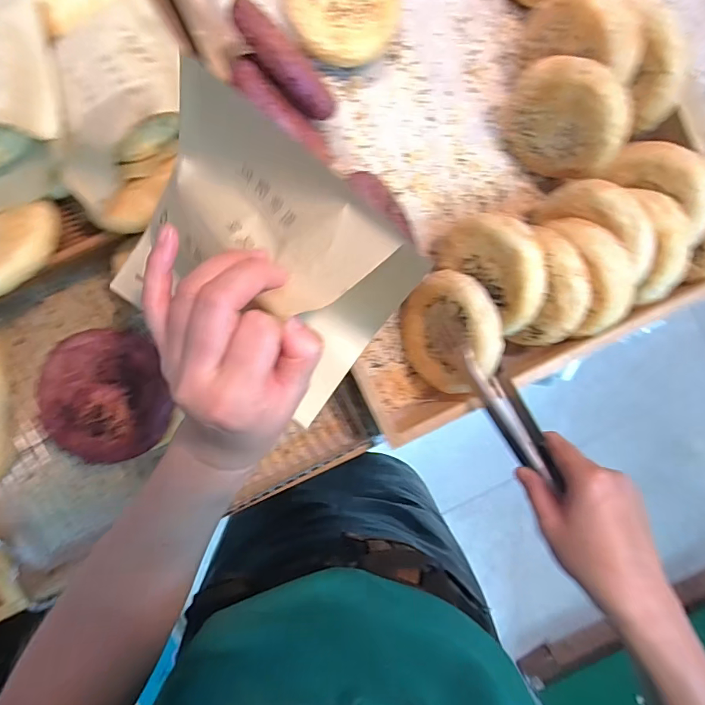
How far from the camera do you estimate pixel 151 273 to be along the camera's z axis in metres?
0.217

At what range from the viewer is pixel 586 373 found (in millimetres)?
1461

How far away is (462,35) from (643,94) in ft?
0.654

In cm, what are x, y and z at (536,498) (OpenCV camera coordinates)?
(14.7, 11.7, 35.4)

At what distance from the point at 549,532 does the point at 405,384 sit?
216 millimetres

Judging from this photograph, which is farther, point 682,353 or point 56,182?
point 682,353

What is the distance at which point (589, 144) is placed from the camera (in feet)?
1.393

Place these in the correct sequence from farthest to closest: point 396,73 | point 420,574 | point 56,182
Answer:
point 396,73 → point 420,574 → point 56,182

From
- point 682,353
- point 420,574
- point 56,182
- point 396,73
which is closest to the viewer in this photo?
point 56,182

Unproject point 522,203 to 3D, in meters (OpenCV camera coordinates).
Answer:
(0.194, -0.170, 0.507)

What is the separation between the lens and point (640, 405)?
55.81 inches

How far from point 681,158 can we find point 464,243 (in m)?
0.204

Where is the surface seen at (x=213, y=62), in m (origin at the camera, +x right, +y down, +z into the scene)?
(-0.126, -0.263, 0.404)

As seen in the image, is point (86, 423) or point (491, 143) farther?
point (491, 143)

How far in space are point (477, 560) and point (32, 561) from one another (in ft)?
4.263

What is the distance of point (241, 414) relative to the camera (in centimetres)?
20.8

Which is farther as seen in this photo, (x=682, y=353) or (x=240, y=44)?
(x=682, y=353)

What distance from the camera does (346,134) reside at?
0.487 meters

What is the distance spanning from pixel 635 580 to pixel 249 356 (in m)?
0.291

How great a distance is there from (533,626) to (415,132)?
1.540 meters

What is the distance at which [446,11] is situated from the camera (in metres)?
0.486

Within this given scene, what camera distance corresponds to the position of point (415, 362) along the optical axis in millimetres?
487

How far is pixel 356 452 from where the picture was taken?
1.551 ft
